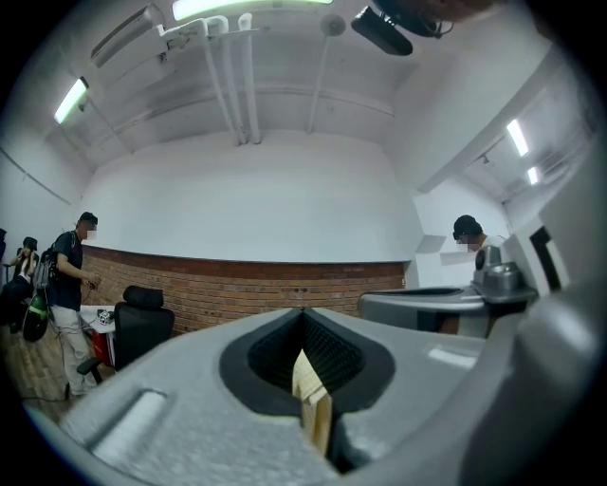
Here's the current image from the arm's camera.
the spot at (x=313, y=139) depth estimate: 1.6 metres
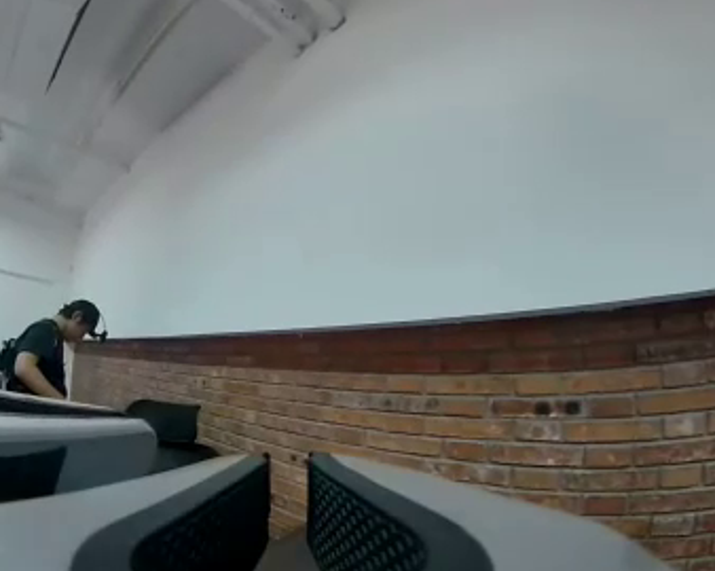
the spot at (x=202, y=295) depth estimate: 1.4 metres
